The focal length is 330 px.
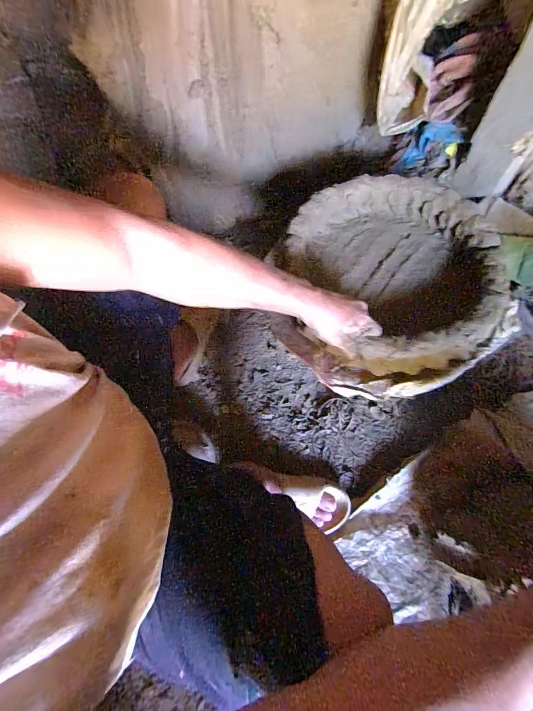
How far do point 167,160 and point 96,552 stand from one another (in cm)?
86.0

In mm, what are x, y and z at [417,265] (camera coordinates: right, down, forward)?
(281, -167, 580)

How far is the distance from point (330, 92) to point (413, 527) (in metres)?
0.852

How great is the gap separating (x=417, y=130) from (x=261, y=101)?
0.342m

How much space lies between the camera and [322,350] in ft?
1.780

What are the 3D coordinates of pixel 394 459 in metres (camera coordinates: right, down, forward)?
(0.251, 0.198, 0.624)

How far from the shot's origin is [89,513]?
9.67 inches

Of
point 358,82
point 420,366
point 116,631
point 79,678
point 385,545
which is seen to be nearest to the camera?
point 79,678

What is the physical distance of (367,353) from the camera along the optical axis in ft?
1.552

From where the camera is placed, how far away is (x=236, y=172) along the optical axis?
79.9 centimetres

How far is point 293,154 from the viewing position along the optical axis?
75.2 cm

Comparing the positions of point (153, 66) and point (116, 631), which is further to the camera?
point (153, 66)

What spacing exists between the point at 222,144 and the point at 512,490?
0.897m

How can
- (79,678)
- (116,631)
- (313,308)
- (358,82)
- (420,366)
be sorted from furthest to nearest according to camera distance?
1. (358,82)
2. (420,366)
3. (313,308)
4. (116,631)
5. (79,678)

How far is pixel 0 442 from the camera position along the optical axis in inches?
8.31

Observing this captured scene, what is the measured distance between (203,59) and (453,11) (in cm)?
43.7

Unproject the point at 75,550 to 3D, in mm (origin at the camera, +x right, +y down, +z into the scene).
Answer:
(-118, 121, 218)

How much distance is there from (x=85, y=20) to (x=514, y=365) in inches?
46.60

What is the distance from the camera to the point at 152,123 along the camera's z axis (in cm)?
75.1

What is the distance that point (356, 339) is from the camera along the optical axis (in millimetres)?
464

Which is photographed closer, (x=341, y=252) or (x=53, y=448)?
(x=53, y=448)

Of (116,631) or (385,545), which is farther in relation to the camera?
(385,545)

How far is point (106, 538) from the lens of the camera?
0.806ft
